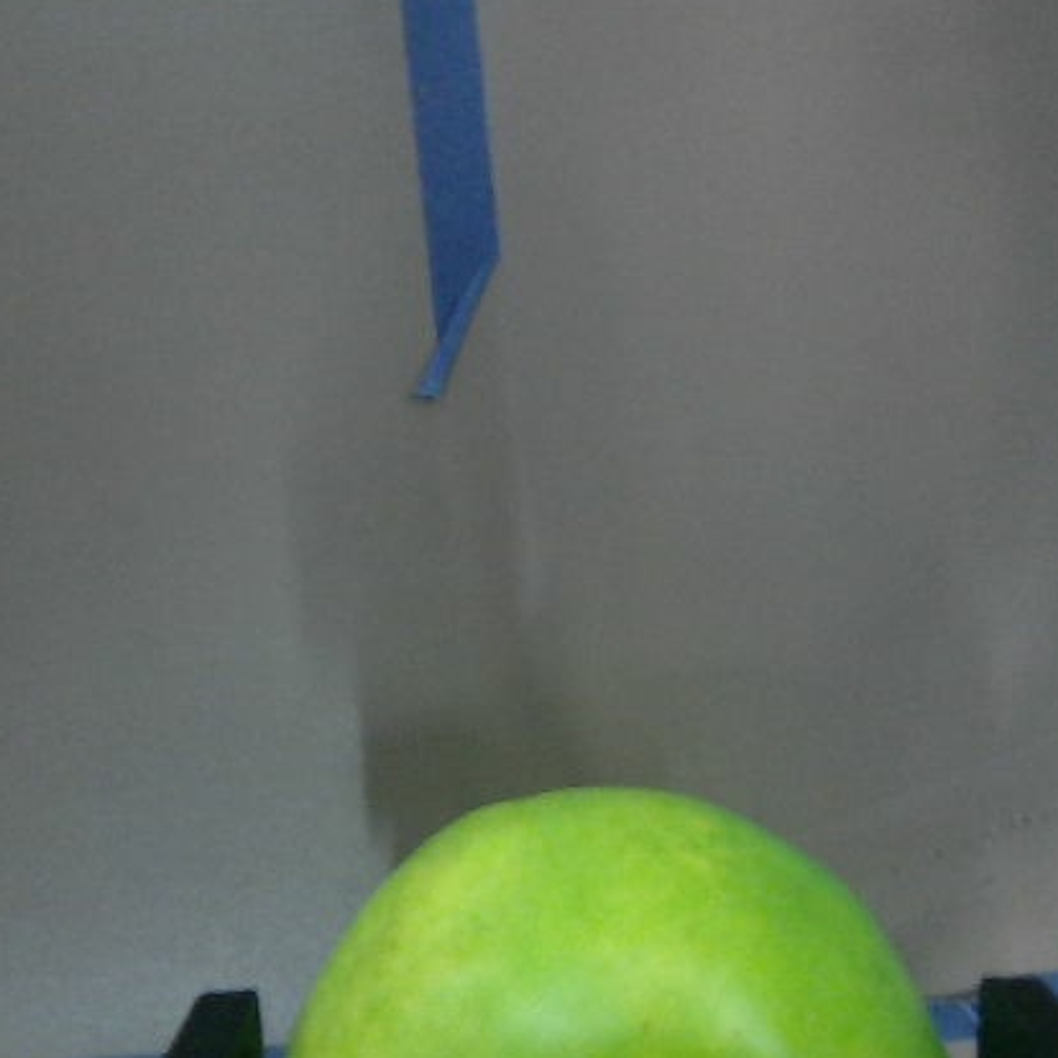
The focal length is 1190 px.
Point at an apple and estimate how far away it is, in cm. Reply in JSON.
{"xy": [604, 992], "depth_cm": 13.3}
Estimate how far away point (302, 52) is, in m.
0.158
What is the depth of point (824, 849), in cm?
17.2
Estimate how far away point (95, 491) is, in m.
0.168
